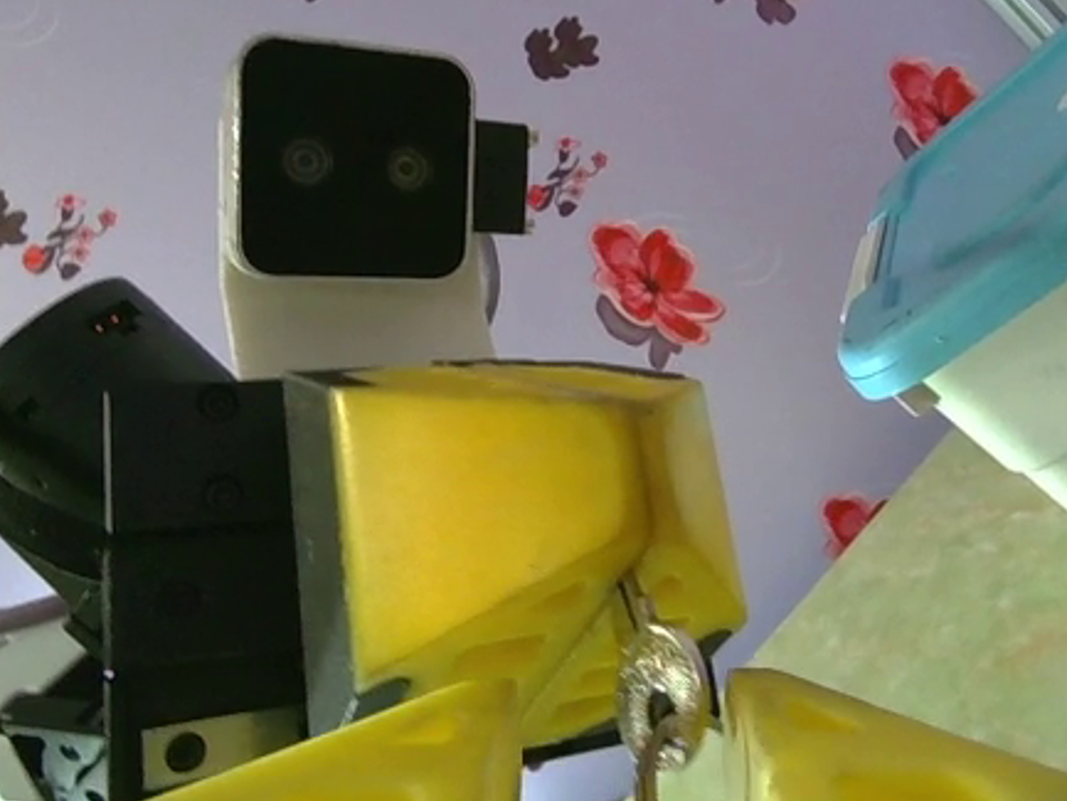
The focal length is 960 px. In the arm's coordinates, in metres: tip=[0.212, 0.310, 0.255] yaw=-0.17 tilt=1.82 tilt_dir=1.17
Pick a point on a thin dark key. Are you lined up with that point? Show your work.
Thin dark key: pixel (661, 671)
Going straight down, the gripper lands at: (626, 725)
Offset right in the image ~ 0.006 m
Offset up in the image ~ 0.002 m
Image right, in the arm's axes = (cos(yaw), sin(yaw)) = (cos(-0.17), sin(-0.17)) = (0.986, -0.169)
Image up, in the arm's axes = (-sin(yaw), cos(yaw)) = (0.169, 0.986)
Move = offset right * image right + offset up * image up = 0.006 * (0.986, -0.169) + 0.002 * (0.169, 0.986) = (0.006, 0.001) m
Target = tip + move = (0.212, 0.310) + (0.006, 0.001) = (0.218, 0.311) m
Length of the move = sqrt(0.006**2 + 0.001**2) = 0.006 m
Lined up (within 0.02 m)? 0.006 < 0.02, so yes
